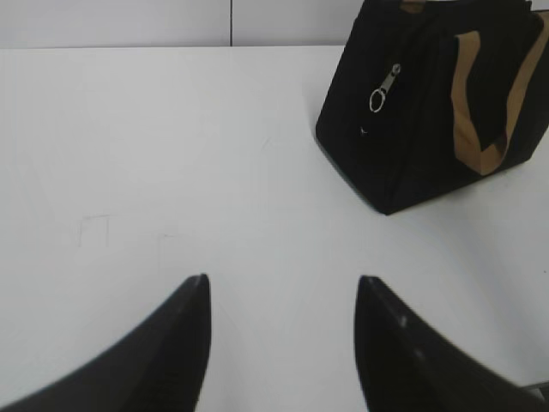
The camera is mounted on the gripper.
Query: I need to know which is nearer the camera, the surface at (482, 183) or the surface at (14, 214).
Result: The surface at (14, 214).
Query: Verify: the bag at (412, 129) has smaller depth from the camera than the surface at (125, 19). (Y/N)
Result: Y.
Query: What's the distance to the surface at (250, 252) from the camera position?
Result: About 16.5 inches.
